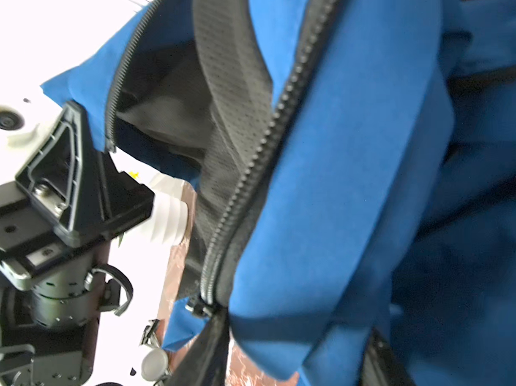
how far is the zipper seen at x=110, y=113 away from the gripper tips
Give it in metres. Just the number.
=> 0.153
Up-down offset from the TCP line to the zip seen at x=325, y=22, per the wrist camera in metres? Just the number. Use signs: + is down.
=> -0.085
